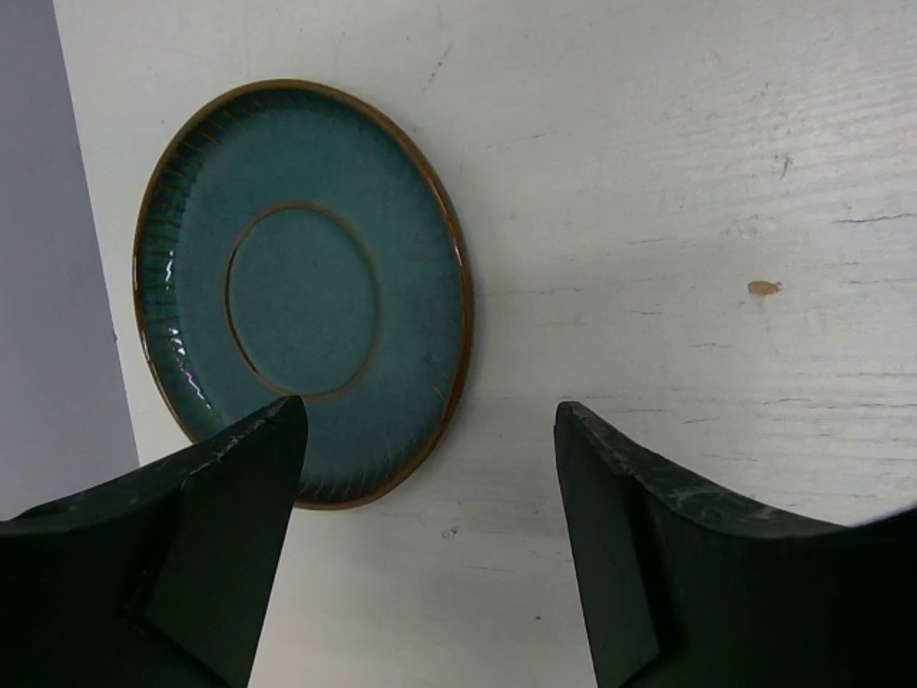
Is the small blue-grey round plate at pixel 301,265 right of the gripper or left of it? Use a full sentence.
To line up with the small blue-grey round plate at pixel 301,265, the gripper must shift left.

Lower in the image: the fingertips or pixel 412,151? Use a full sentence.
In the image, the fingertips appear lower than pixel 412,151.

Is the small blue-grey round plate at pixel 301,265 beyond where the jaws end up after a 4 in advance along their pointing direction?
No

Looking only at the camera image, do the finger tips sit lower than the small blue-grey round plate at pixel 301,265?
Yes.

